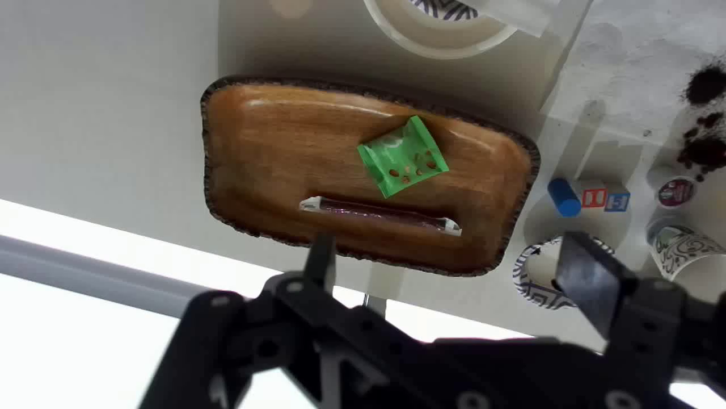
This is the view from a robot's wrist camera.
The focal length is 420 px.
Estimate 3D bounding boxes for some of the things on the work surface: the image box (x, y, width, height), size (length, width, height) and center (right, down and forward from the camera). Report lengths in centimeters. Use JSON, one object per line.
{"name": "toy number block", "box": [604, 184, 27, 28], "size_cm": [3.0, 2.8, 3.1], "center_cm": [35.1, -1.2, 58.1]}
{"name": "toy number block", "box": [577, 181, 30, 27], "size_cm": [3.3, 2.7, 3.0], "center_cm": [31.9, -1.8, 58.3]}
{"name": "brown wooden tray", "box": [201, 77, 338, 199], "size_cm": [44.6, 25.1, 5.7], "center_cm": [-0.1, -4.3, 60.5]}

